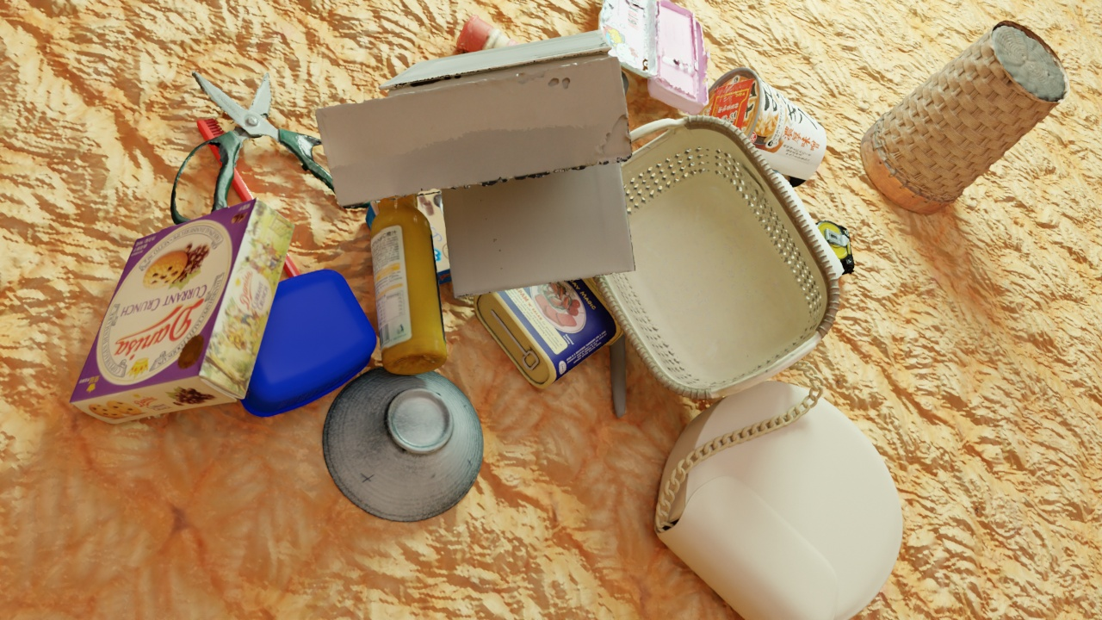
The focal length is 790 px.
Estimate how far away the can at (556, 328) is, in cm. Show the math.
Endpoints: (483, 294), (548, 387)
True size ≈ 10.6 cm
Size in the image = √((548 − 483)² + (387 − 294)²) = 113 px
Distance from the camera = focal length × true size / size in the image = 790 × 10.6 / 113 = 74.1 cm
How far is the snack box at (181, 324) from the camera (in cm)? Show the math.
Endpoints: (241, 203), (152, 416)
True size ≈ 17.0 cm
Size in the image = √((241 − 152)² + (416 − 203)²) = 231 px
Distance from the camera = focal length × true size / size in the image = 790 × 17.0 / 231 = 58.1 cm
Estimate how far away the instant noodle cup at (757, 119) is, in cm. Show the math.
Endpoints: (715, 81), (820, 164)
True size ≈ 15.7 cm
Size in the image = √((820 − 715)² + (164 − 81)²) = 134 px
Distance from the camera = focal length × true size / size in the image = 790 × 15.7 / 134 = 92.6 cm
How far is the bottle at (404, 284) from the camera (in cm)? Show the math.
Endpoints: (393, 196), (416, 374)
True size ≈ 15.2 cm
Size in the image = √((416 − 393)² + (374 − 196)²) = 179 px
Distance from the camera = focal length × true size / size in the image = 790 × 15.2 / 179 = 67.1 cm
